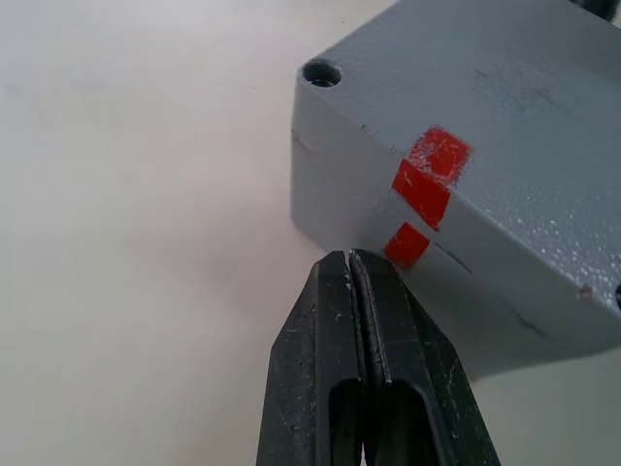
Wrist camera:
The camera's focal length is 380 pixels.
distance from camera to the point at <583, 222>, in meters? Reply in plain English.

0.062 meters, roughly.

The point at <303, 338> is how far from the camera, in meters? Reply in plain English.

It's 0.065 meters away.

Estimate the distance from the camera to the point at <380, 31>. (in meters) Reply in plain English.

It's 0.082 meters away.

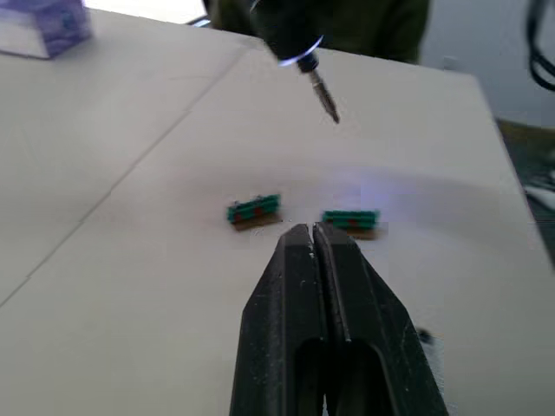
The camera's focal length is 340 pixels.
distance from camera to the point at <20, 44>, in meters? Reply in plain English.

0.481 meters, roughly.

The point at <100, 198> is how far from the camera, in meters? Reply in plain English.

It's 0.295 meters away.

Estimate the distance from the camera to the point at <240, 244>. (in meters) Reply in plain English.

It's 0.267 meters away.

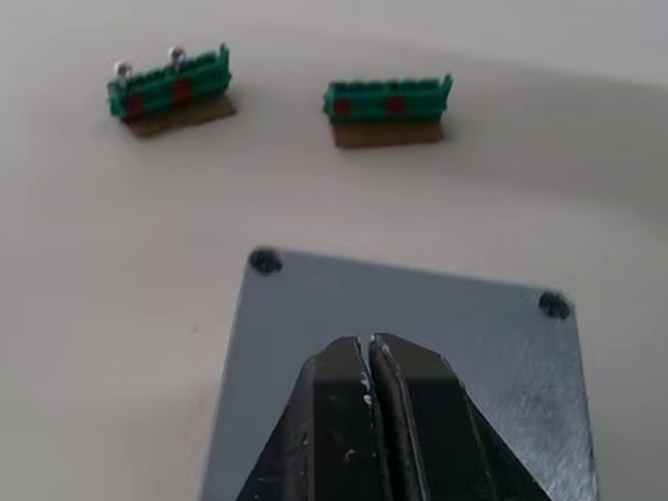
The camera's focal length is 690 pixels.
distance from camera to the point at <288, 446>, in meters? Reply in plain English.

0.068 meters, roughly.

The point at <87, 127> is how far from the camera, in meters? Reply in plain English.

It's 0.241 meters away.

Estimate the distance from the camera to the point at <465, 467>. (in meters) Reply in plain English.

It's 0.063 meters away.

